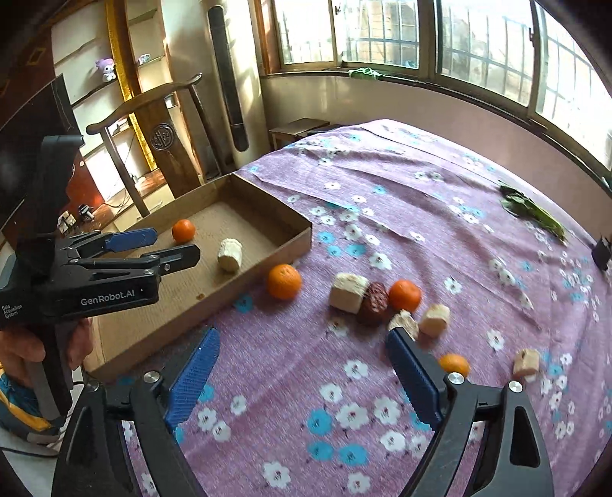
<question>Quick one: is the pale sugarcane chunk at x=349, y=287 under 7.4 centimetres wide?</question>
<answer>Yes.</answer>
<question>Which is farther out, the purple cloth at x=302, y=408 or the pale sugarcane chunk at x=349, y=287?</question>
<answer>The pale sugarcane chunk is further away.</answer>
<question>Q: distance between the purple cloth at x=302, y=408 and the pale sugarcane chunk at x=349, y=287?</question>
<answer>The distance is about 11.4 centimetres.</answer>
